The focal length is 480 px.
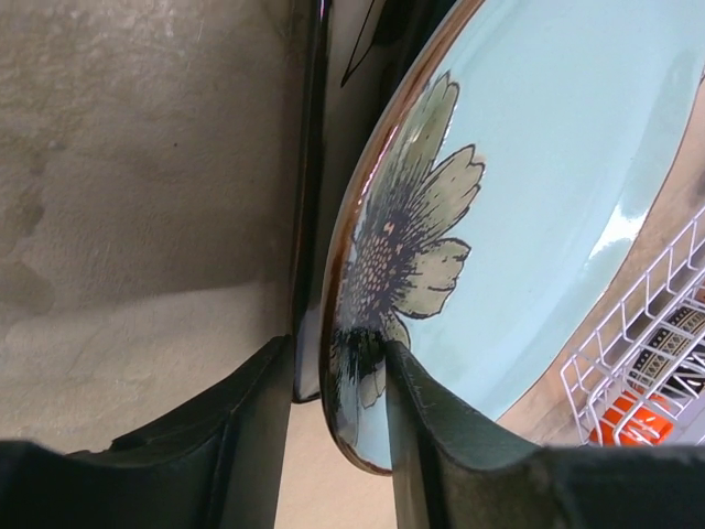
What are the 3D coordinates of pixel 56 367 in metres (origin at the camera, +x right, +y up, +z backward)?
(-0.085, -0.030, -0.137)

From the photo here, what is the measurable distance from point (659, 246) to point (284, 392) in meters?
0.425

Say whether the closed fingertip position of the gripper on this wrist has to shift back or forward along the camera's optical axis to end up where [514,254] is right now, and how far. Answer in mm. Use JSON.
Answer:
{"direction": "forward", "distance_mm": 38}

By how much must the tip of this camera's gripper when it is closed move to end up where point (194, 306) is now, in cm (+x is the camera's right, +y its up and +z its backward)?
(-4.7, 1.1, -0.6)

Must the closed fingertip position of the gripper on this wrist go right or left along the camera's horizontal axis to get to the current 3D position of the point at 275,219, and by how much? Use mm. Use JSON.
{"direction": "left", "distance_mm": 20}

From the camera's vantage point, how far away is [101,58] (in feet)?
0.340

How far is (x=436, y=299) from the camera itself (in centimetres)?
16.1

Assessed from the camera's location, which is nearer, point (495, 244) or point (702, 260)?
point (495, 244)

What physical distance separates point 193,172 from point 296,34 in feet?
0.151

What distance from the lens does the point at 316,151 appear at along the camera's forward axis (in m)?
0.126

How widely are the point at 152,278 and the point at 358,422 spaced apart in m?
0.075

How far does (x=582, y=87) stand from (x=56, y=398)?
19.6 centimetres

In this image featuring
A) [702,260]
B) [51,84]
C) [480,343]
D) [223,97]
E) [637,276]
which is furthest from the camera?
[702,260]

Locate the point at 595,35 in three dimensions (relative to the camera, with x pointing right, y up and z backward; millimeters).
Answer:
(78, 73, -149)

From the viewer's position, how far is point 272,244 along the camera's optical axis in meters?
0.159

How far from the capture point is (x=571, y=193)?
0.191 metres

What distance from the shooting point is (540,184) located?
17.6cm

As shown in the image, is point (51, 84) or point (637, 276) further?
point (637, 276)

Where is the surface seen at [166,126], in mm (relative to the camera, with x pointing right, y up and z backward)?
(-46, 35, -119)

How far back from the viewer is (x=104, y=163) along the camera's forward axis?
115 mm

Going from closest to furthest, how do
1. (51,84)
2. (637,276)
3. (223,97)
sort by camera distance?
(51,84) → (223,97) → (637,276)

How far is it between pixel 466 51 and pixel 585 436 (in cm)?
70.6

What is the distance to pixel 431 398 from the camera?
0.093m

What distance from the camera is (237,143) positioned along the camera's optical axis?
0.133 meters

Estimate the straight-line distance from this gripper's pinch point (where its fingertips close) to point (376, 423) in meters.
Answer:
0.029

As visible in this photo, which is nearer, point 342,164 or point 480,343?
point 342,164

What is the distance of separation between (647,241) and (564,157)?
0.918ft
